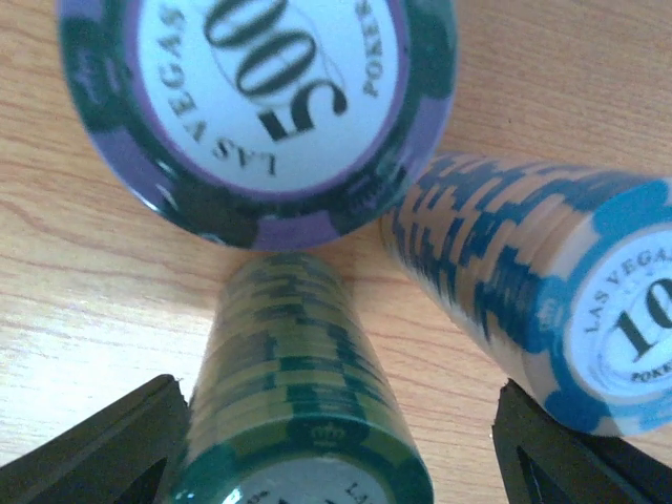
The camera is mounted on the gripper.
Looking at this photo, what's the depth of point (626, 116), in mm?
123 millimeters
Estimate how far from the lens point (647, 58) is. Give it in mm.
119 millimeters
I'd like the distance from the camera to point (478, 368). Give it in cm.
13.9 centimeters
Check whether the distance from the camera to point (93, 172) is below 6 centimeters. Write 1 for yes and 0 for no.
0
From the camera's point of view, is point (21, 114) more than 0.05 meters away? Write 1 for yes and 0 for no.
1
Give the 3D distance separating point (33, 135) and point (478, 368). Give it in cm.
14.6 centimeters
